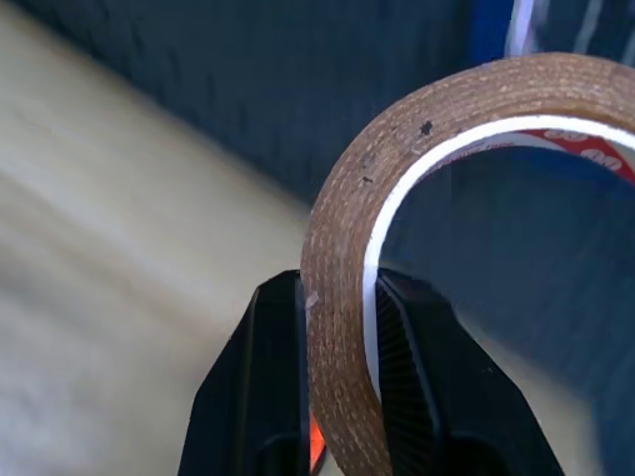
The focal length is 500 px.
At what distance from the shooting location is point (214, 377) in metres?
0.069

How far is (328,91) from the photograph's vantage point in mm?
266

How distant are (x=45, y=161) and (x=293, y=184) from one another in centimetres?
14.3

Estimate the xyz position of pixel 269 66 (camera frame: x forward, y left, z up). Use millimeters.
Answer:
(264, 26, 92)

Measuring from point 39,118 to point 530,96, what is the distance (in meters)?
0.234

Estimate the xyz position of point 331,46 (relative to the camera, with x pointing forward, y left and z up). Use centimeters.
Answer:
(24.9, -0.7, 9.6)

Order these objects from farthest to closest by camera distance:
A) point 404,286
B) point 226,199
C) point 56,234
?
point 226,199
point 56,234
point 404,286

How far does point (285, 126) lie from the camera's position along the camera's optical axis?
28.7 cm

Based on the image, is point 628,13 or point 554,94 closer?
point 554,94

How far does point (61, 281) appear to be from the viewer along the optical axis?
0.206 m

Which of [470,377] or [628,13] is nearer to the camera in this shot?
[470,377]

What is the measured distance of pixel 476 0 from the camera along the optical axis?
0.218 m

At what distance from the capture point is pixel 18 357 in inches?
7.09

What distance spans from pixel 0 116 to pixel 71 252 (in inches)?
3.18

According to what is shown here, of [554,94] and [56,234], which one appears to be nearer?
[554,94]

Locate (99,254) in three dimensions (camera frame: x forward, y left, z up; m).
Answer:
(0.223, 0.102, -0.008)

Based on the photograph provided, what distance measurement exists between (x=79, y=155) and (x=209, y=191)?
73 mm

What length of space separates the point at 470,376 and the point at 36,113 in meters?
0.255

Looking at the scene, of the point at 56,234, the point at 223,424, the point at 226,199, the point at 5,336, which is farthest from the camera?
the point at 226,199

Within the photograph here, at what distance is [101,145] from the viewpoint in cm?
25.7

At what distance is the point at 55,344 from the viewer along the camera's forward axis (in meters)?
0.191

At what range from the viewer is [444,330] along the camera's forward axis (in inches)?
2.93

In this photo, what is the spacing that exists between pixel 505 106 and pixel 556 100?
1.1cm
